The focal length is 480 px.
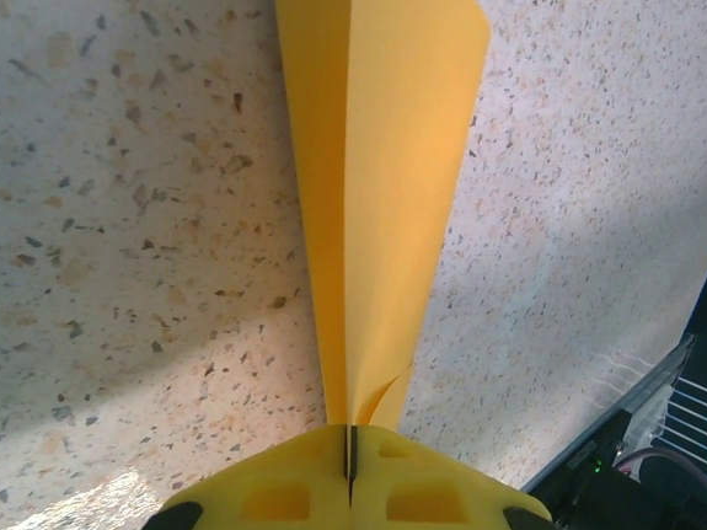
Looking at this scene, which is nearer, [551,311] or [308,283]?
[308,283]

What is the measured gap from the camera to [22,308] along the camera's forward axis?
0.262 ft

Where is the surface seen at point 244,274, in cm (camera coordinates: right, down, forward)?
(-2.5, 0.2, 10.9)

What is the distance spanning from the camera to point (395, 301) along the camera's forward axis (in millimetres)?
137

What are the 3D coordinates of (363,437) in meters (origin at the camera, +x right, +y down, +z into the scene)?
(0.002, 0.030, 0.082)

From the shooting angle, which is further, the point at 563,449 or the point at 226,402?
the point at 563,449

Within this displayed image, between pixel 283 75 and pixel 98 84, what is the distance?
0.04 metres

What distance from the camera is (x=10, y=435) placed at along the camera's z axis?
0.280 feet

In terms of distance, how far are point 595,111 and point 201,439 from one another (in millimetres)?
193

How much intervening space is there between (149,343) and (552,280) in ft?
0.63

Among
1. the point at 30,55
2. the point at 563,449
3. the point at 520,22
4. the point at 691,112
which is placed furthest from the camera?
the point at 563,449

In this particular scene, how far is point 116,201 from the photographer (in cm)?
8.4

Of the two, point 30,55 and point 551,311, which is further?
point 551,311

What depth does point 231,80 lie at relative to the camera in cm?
9.1

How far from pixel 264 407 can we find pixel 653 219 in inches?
11.44

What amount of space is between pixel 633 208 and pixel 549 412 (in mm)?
134

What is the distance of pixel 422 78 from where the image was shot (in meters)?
0.12

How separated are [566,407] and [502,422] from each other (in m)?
0.10

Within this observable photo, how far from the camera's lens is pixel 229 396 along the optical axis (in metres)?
0.12

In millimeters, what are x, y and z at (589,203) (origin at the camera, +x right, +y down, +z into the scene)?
(112, -29, 229)

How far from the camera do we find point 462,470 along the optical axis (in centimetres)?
7.1

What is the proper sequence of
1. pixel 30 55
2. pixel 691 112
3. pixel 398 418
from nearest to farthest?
pixel 30 55 → pixel 398 418 → pixel 691 112

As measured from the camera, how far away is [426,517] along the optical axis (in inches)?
2.80
